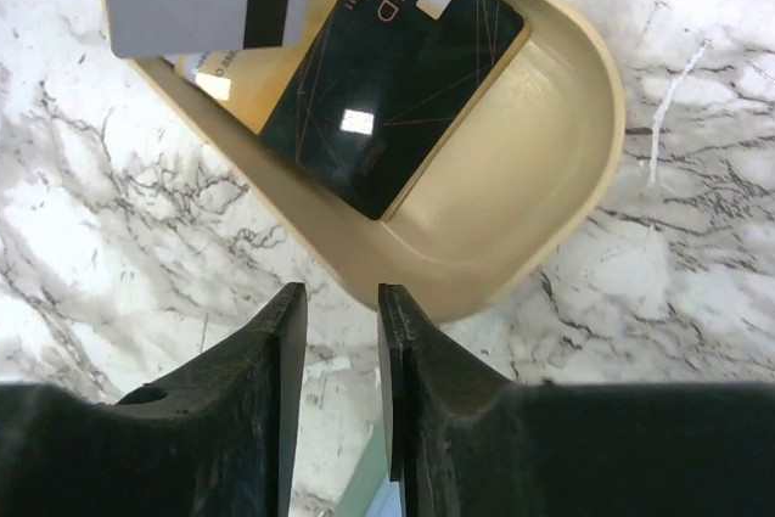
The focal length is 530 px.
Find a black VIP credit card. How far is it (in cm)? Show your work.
Pixel: (419, 31)
Endpoints: (322, 26), (454, 122)
Span in the image = √((454 − 322)² + (122 − 26)²) = 163 px
Actual span ≈ 5.4 cm
Depth = focal length × actual span / span in the image = 530 × 5.4 / 163 = 17.6 cm
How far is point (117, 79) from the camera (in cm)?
25.9
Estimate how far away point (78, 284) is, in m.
0.297
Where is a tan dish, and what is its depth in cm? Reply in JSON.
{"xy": [509, 189], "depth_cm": 18.4}
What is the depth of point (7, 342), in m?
0.338
